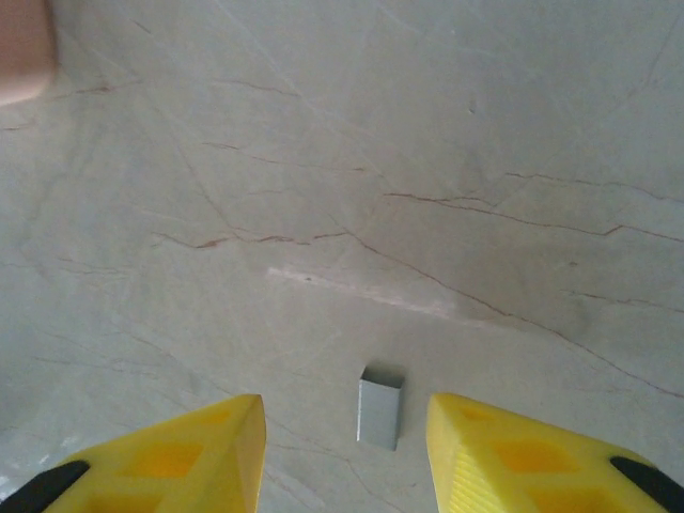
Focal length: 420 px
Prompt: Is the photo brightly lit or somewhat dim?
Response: Somewhat dim

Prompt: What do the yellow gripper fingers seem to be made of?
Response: Plastic or rubber

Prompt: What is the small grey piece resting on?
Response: A grey surface with reddish-brown veins

Prompt: sideways move needed to align with the spot at pixel column 21, row 48 in metres? A rough figure will do. Use a full sentence.
Response: In the left-right direction, the spot at pixel column 21, row 48 is displaced from the claw by 0.09 m to the left.

